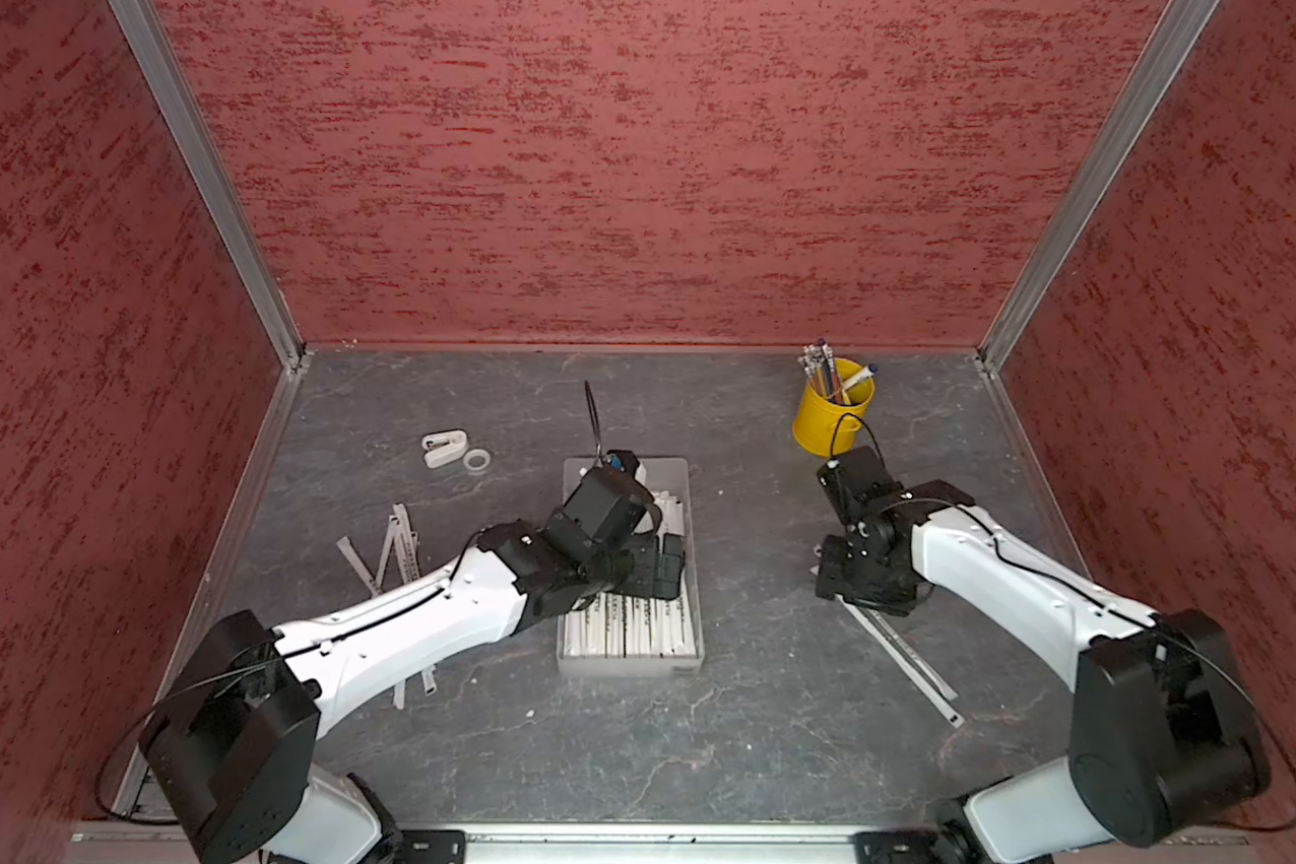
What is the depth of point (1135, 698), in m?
0.438
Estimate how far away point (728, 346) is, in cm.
127.3
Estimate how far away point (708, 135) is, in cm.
96.4
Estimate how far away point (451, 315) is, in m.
1.224
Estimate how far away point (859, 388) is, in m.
1.057
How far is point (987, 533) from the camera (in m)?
0.589
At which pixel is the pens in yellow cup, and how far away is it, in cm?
(816, 360), 97.7 cm
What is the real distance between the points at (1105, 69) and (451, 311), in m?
0.959
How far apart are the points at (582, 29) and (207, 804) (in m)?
0.830
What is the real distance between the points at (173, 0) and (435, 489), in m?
0.670
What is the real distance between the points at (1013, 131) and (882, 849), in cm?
88.8
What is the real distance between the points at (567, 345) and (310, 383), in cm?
42.6
